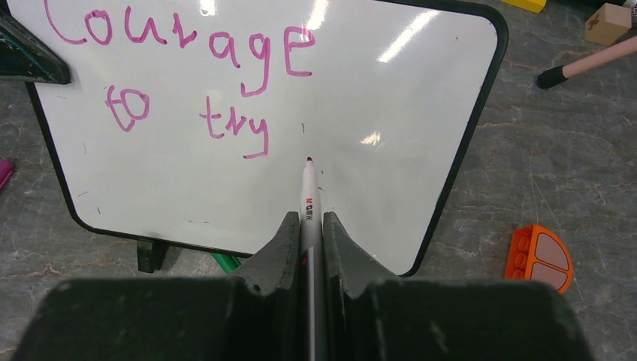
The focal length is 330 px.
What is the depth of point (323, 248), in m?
0.121
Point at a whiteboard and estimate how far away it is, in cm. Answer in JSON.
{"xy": [350, 78], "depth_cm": 20.1}
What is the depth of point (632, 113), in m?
0.364
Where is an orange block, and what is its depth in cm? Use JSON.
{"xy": [538, 262], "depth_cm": 27.6}
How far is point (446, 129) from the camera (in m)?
0.211
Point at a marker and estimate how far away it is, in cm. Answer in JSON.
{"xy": [312, 317], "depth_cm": 8.7}
